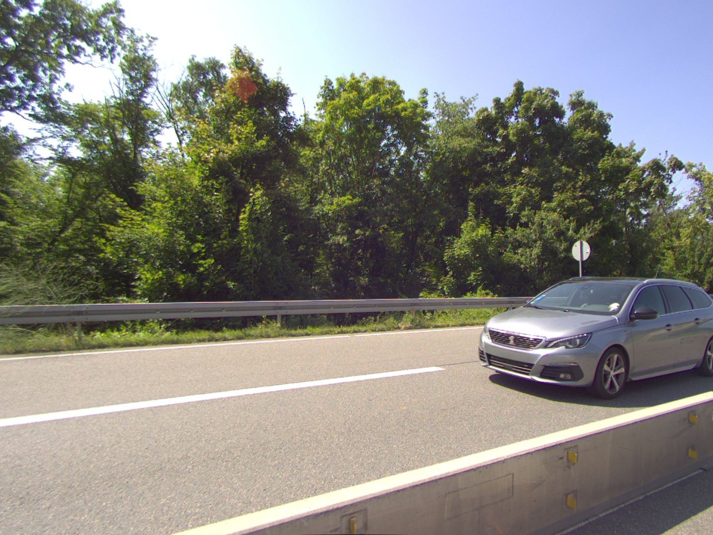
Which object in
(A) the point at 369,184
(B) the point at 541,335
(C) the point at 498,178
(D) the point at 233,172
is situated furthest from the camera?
(A) the point at 369,184

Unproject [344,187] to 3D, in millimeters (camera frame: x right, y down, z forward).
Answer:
(-725, -4398, 25213)

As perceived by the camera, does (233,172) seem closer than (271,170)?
Yes

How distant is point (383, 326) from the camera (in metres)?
11.4

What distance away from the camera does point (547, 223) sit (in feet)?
65.4

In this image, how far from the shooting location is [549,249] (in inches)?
839

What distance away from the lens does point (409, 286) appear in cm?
2566

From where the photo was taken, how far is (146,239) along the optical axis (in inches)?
583

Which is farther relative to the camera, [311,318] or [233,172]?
[233,172]

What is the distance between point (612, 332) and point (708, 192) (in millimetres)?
33321

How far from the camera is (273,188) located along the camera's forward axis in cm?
1466

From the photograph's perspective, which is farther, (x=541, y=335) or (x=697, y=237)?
(x=697, y=237)

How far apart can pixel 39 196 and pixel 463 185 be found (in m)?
24.2

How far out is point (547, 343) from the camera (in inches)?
263

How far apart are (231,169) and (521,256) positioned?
13.5 metres

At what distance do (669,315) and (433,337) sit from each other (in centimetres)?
445

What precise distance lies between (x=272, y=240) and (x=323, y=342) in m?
8.06

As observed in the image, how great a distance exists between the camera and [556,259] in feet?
69.7

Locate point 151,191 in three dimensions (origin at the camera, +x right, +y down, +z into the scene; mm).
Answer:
(-6801, -2434, 14564)

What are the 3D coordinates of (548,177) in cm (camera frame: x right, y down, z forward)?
(994, -449, 2275)

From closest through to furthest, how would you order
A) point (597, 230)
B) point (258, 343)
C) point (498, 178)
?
point (258, 343) → point (597, 230) → point (498, 178)

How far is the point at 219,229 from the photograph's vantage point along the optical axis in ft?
44.4

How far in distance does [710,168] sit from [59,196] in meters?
41.1
